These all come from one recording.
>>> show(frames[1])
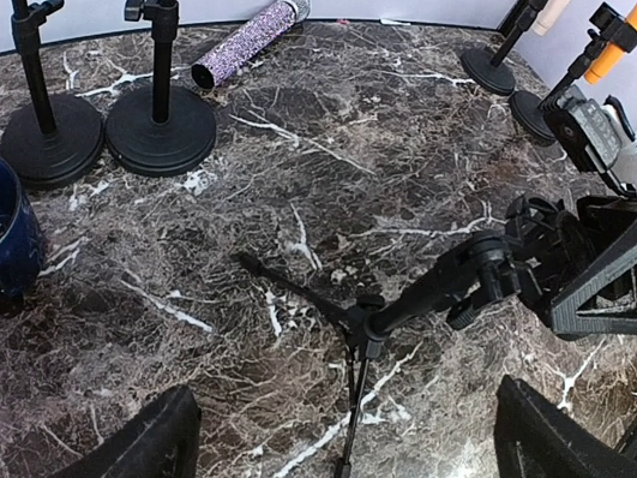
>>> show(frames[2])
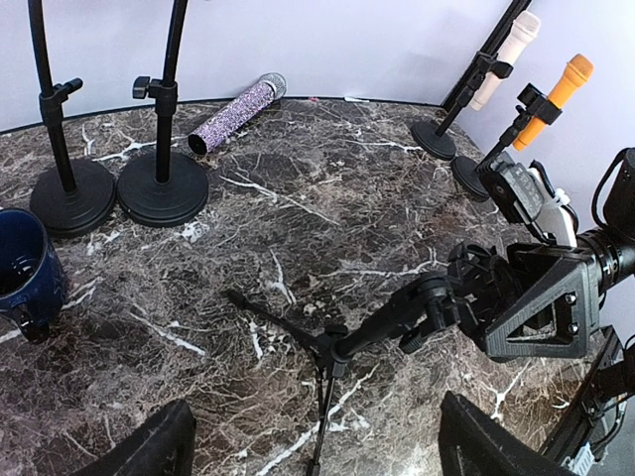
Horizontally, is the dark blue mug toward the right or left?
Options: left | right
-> left
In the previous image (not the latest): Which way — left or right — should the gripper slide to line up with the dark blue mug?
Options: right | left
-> left
